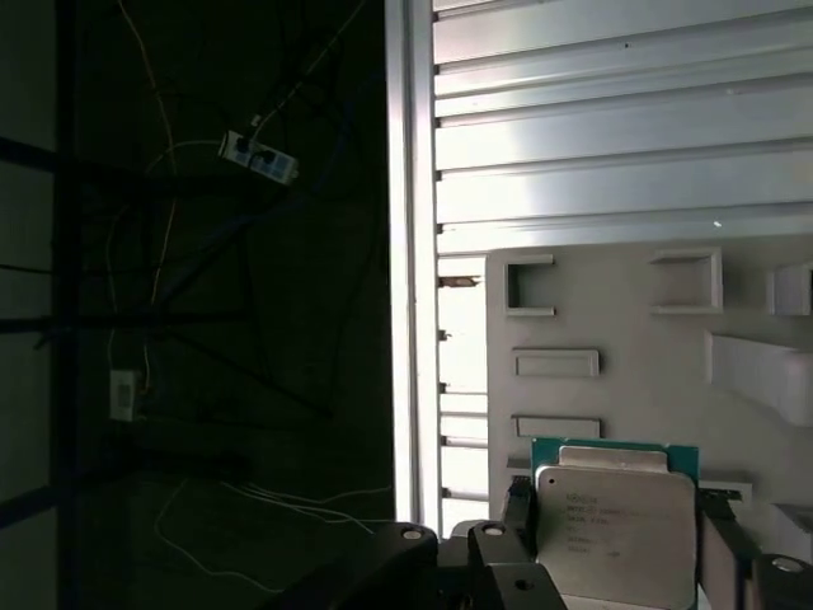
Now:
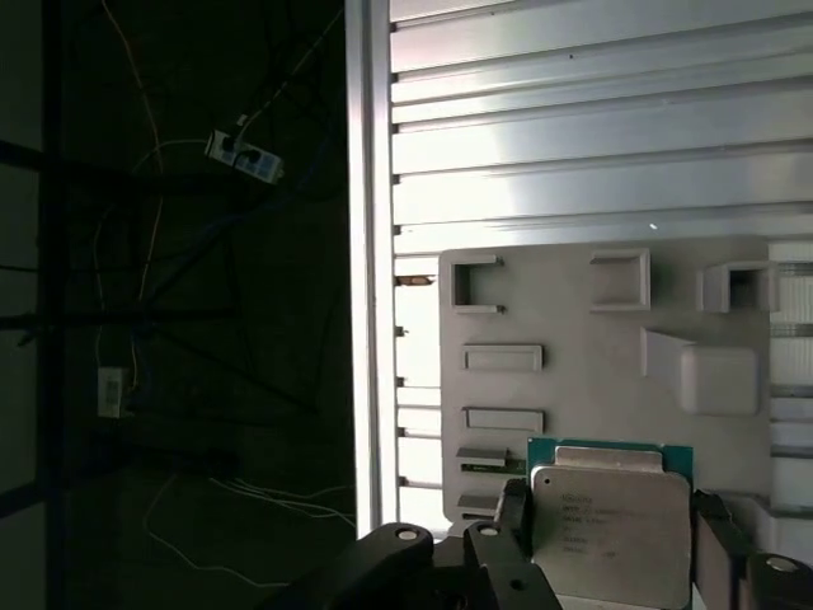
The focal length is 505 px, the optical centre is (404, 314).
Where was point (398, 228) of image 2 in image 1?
[440, 226]
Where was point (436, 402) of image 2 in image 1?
[482, 409]
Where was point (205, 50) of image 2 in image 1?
[218, 50]
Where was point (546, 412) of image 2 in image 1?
[603, 420]
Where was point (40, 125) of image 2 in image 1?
[52, 126]
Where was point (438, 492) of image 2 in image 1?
[484, 504]
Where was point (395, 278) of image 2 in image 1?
[438, 279]
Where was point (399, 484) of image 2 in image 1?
[441, 496]
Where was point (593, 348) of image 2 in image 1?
[653, 353]
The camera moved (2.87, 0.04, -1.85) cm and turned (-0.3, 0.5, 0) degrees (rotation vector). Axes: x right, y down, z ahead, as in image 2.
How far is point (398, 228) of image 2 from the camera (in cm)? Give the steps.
Same point in image 1: (440, 226)
Lens distortion: small
Without the rotation = (440, 226) rotated by (0.3, -0.5, 0) degrees = (436, 223)
Parallax in x = 436 - 398 = 38 px
Pixels from centre = 436 - 404 = 32 px
Depth = (focal length · move right - pixels from centre · move ahead) / parallax = (505 · 2.87 - 32 · (-1.85)) / 38 = (1449.35 - (-59.2)) / 38 = 1508.55 / 38 = 39.7 cm
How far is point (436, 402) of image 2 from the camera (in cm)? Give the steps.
Same point in image 1: (482, 409)
Lens distortion: small
Without the rotation = (482, 409) rotated by (0.3, -0.5, 0) degrees = (477, 406)
Parallax in x = 477 - 436 = 41 px
Pixels from centre = 477 - 404 = 73 px
Depth = (focal length · move right - pixels from centre · move ahead) / parallax = (505 · 2.87 - 73 · (-1.85)) / 41 = (1449.35 - (-135.05)) / 41 = 1584.4 / 41 = 38.6 cm
